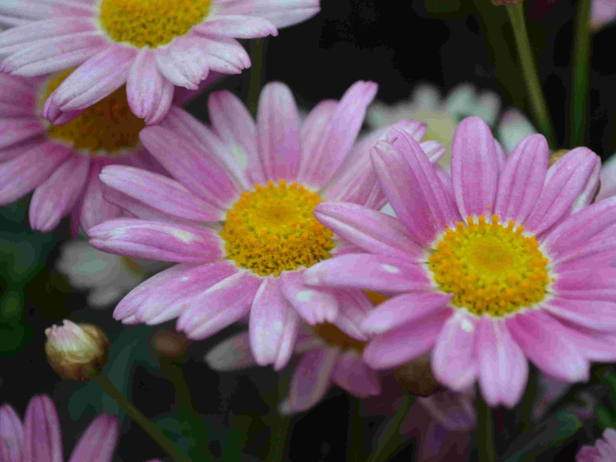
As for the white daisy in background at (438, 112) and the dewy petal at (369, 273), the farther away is the white daisy in background.
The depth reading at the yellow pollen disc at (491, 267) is 0.17 m.
